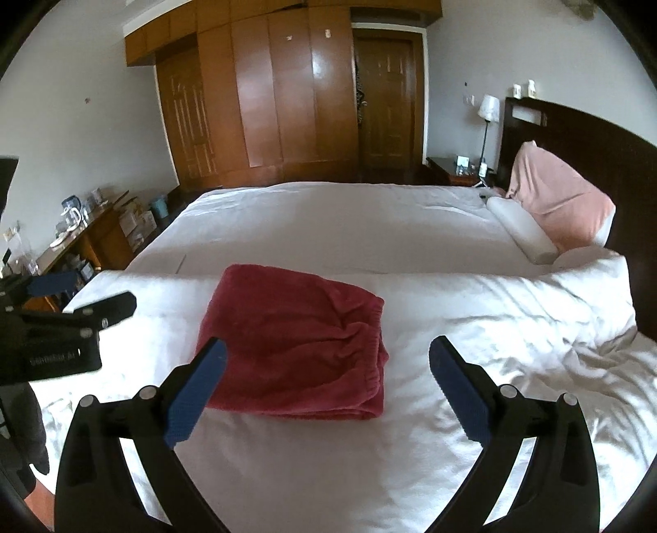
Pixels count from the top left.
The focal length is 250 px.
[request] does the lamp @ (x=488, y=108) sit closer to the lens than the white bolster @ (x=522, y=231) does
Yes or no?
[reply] no
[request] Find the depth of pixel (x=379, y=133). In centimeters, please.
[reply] 293.3 cm
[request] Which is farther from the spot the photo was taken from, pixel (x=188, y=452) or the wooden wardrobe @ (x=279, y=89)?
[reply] the wooden wardrobe @ (x=279, y=89)
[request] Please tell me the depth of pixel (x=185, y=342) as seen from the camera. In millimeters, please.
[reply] 476 mm
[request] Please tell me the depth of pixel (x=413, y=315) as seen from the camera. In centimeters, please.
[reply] 48.5 cm
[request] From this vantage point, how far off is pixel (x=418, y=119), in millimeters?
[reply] 2711 mm
